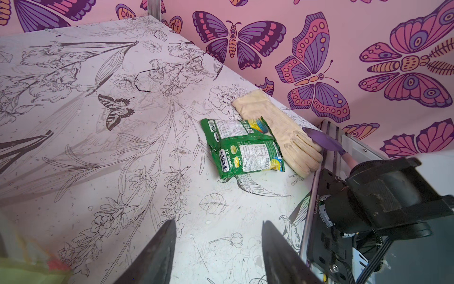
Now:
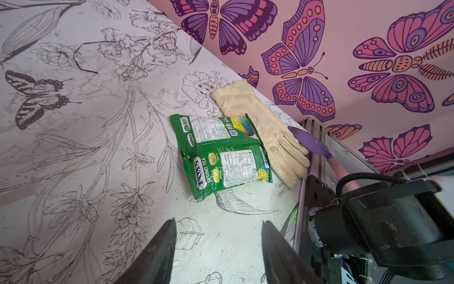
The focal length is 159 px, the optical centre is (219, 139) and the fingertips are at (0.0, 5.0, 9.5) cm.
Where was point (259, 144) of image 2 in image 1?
[272, 139]
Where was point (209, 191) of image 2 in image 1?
[231, 173]
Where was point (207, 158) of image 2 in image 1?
[229, 149]
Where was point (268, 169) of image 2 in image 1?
[280, 160]
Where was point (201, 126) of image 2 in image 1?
[224, 127]
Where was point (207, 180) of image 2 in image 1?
[229, 165]
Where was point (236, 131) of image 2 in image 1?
[253, 130]
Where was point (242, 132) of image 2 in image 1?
[257, 131]
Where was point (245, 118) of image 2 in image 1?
[260, 120]
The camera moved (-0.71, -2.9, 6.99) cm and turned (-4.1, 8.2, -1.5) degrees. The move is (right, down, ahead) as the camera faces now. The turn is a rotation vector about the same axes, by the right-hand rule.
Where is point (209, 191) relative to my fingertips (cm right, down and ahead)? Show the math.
In image 1: (231, 173)
Lens distortion: small
With the camera's turn undone = (231, 173) rotated by (4.1, -8.2, 1.5) degrees = (207, 161)
Shift in y = 161 - 191 = -30 px
Pixels from centre = 161 - 139 = 22 px
Depth = (focal length × move down - pixels from centre × move ahead) / shift = (159 × (-2.9) - 22 × 6.99) / (-30) = (-461.1 - 153.78) / (-30) = -614.88 / (-30) = 20.5 cm
Right of the camera ≈ -1.3 cm
Down from the camera ≈ 6.3 cm
From the fingertips = (right, down, depth) - fingertips = (-1.3, 6.3, 20.5) - (0.0, 5.0, 9.5) = (-1.3, 1.3, 11.0) cm
Between the fingers? no
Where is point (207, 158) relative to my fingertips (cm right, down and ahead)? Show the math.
In image 1: (229, 149)
Lens distortion: small
With the camera's turn undone = (229, 149) rotated by (4.1, -8.2, 1.5) degrees = (206, 138)
Shift in y = 138 - 158 = -20 px
Pixels from centre = 138 - 139 = -1 px
Depth = (focal length × move down - pixels from centre × move ahead) / shift = (159 × (-2.9) - (-1) × 6.99) / (-20) = (-461.1 - (-6.99)) / (-20) = -454.11 / (-20) = 22.7 cm
Right of the camera = (x - centre x) × depth / focal length = (207 - 219) × 22.7 / 159 = -1.7 cm
Down from the camera = (y - centre y) × depth / focal length = (158 - 139) × 22.7 / 159 = 2.7 cm
From the fingertips = (right, down, depth) - fingertips = (-1.7, 2.7, 22.7) - (0.0, 5.0, 9.5) = (-1.7, -2.3, 13.2) cm
Between the fingers? no
